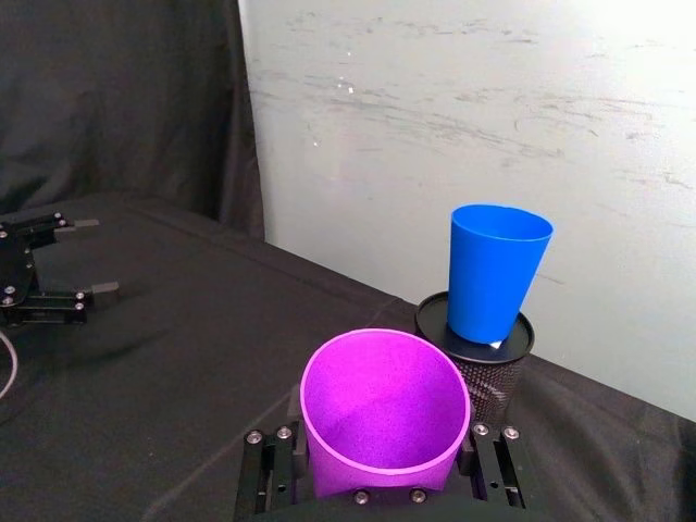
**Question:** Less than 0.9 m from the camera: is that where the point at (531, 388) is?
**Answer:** Yes.

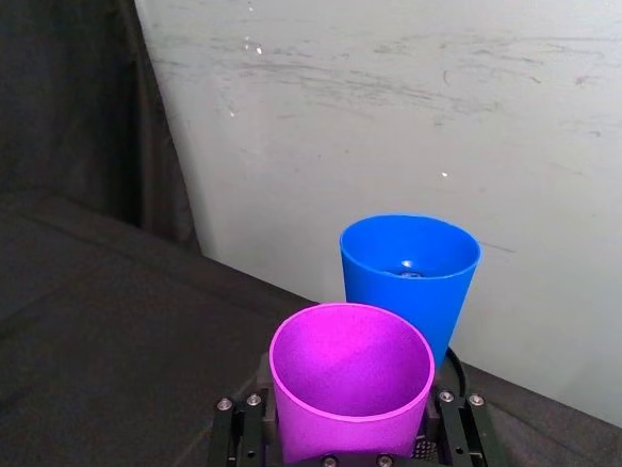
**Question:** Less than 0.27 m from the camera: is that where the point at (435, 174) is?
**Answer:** No.

